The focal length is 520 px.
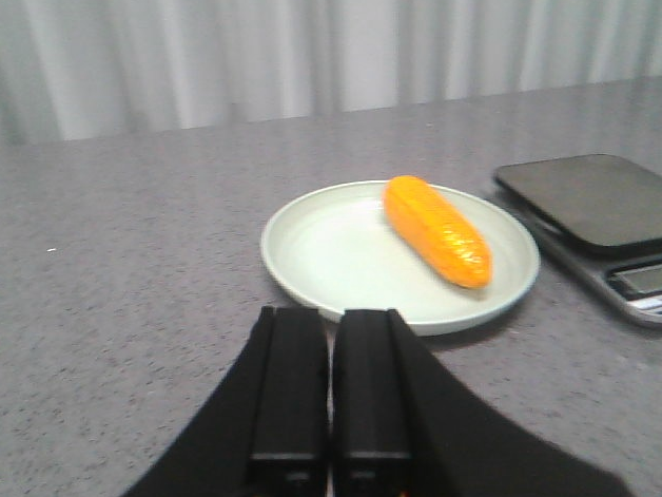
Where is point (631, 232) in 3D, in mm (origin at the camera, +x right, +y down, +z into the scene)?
(212, -11, 366)

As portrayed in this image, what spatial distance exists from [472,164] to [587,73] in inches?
17.15

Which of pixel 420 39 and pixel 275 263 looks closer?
pixel 275 263

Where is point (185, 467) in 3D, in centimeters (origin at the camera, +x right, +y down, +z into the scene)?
(-1.8, 2.7, 6.7)

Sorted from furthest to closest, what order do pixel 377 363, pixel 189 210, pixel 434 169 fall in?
pixel 434 169
pixel 189 210
pixel 377 363

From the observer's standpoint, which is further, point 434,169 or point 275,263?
point 434,169

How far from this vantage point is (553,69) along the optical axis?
0.833m

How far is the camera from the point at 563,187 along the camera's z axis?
16.79 inches

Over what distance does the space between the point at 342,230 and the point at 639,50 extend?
739 millimetres

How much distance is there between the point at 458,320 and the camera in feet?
0.982

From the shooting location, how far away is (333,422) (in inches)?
3.40

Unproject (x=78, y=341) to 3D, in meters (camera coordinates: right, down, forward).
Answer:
(-0.161, 0.059, 0.337)

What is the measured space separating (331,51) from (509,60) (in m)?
0.290

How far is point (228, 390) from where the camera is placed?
8.4 centimetres

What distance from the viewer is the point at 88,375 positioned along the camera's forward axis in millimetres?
311

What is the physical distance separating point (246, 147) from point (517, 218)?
343mm

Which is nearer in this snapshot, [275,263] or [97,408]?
[97,408]

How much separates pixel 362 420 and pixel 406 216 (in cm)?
31.8

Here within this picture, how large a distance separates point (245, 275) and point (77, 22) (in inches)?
16.48

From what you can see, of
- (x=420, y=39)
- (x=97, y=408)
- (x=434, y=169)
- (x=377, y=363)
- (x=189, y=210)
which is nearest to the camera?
(x=377, y=363)

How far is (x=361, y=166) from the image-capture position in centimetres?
57.0

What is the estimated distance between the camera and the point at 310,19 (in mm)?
678

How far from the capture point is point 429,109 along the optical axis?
74.5 centimetres
